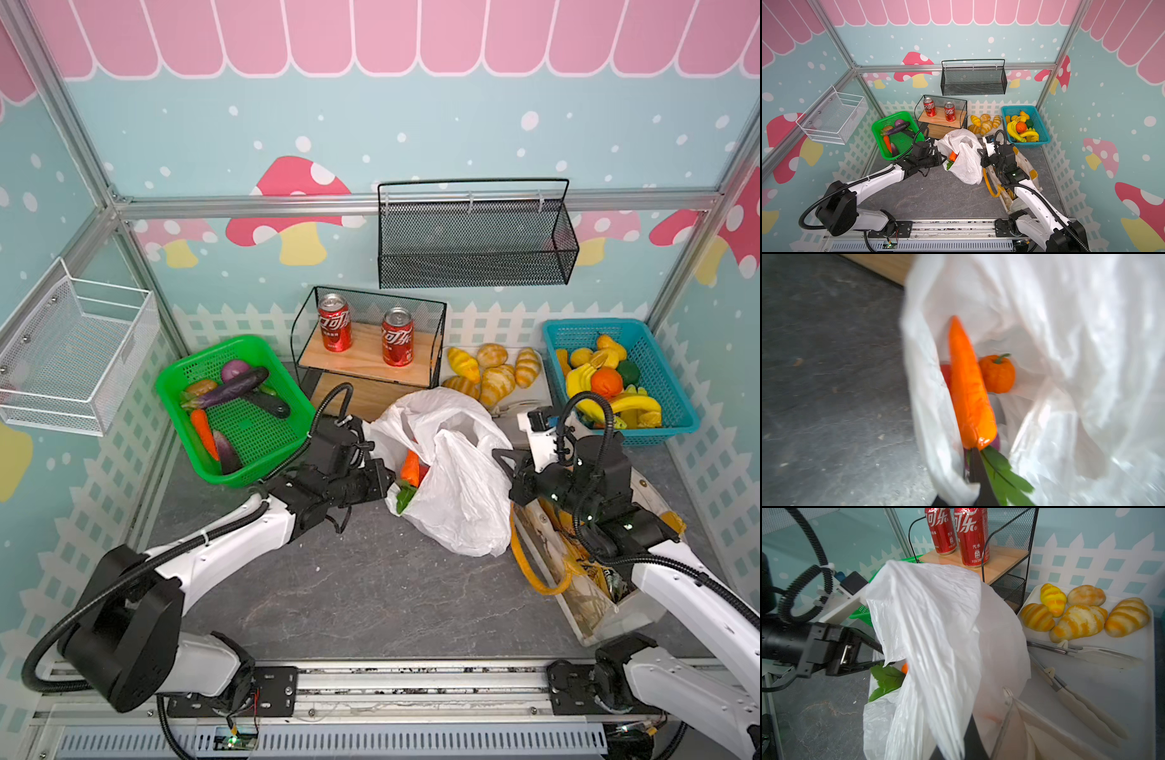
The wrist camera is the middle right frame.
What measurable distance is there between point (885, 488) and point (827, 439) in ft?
0.28

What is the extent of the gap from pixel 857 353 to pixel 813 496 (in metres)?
0.14

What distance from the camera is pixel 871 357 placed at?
0.18m

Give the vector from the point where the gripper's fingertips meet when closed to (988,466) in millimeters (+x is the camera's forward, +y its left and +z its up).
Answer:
(11, -17, -13)

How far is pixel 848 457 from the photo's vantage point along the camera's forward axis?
155 millimetres

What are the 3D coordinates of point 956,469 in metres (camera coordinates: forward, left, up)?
(0.073, 0.005, -0.046)

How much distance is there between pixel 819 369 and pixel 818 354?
1.5cm

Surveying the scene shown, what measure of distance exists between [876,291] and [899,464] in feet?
0.73

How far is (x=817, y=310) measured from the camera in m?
0.16

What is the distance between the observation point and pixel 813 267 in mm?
162

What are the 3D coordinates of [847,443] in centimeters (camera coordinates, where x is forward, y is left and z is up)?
(15.7, 13.2, -7.1)

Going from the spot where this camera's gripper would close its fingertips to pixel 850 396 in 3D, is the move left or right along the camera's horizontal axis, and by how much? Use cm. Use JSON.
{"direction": "left", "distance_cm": 13.5}

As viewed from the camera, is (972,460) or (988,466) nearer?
(972,460)

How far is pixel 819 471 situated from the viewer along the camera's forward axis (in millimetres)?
141

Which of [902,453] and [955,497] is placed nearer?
[955,497]

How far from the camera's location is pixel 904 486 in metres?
0.18

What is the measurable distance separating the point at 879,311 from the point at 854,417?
13.3 centimetres

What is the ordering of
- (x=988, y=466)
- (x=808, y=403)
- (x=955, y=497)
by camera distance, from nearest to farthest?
(x=955, y=497)
(x=988, y=466)
(x=808, y=403)

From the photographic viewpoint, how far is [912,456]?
0.640 feet

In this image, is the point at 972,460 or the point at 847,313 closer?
the point at 972,460

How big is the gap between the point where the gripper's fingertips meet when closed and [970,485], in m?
0.03

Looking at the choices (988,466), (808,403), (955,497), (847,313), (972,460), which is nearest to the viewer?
(955,497)

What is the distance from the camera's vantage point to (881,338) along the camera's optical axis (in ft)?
0.64

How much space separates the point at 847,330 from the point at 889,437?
0.439 feet

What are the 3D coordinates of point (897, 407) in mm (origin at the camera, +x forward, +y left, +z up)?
(193, 94, -41)

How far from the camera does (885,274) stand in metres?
0.20

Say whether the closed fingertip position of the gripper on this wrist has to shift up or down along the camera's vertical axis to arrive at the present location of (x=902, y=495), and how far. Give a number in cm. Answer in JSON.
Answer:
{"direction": "down", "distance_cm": 9.3}
